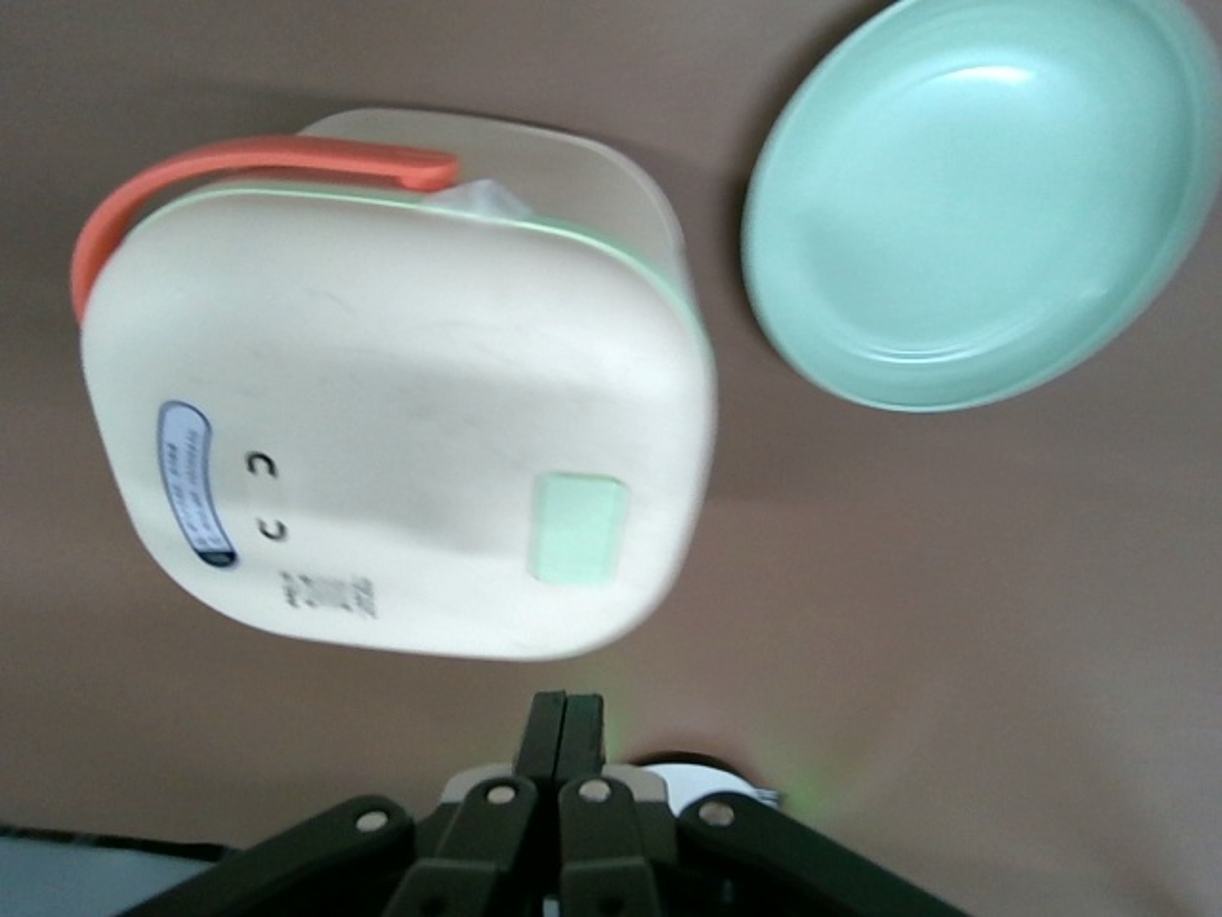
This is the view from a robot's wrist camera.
**Question:** With only rightward moves allowed in the camera's view, which of the cooker or the button at pixel (581, 526) should be moved to close the gap between them?
A) the cooker
B) the button
**Answer:** A)

**Question:** Would pulling the cooker toward the button at pixel (581, 526) mean dragging it to the right in the image?
A) no
B) yes
**Answer:** B)

**Question:** Which one is the better candidate to be covered up by placing the other over it, the button at pixel (581, 526) or the cooker?
A) the button
B) the cooker
**Answer:** A)

**Question:** Would a computed width ratio of the cooker over the button at pixel (581, 526) below one be a mistake?
A) no
B) yes
**Answer:** B)

